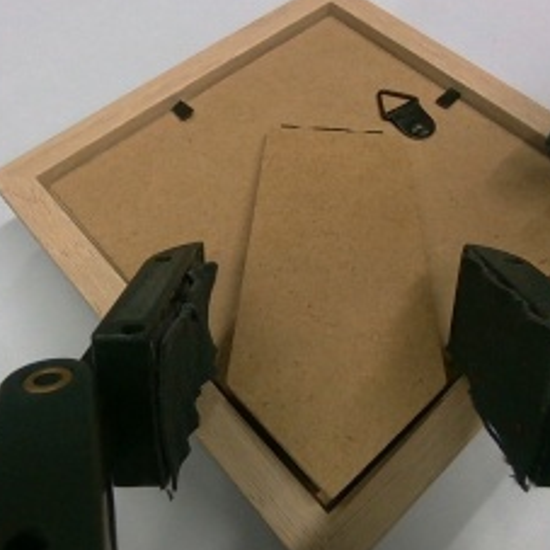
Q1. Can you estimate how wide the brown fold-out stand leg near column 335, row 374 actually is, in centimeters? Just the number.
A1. 3.6

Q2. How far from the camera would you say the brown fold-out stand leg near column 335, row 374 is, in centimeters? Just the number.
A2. 9.9

